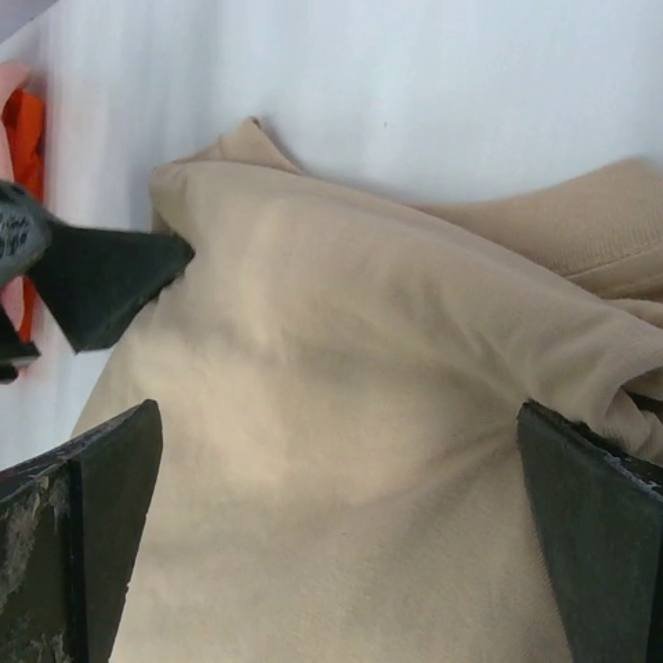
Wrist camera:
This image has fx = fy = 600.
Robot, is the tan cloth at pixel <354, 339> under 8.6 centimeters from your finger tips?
Yes
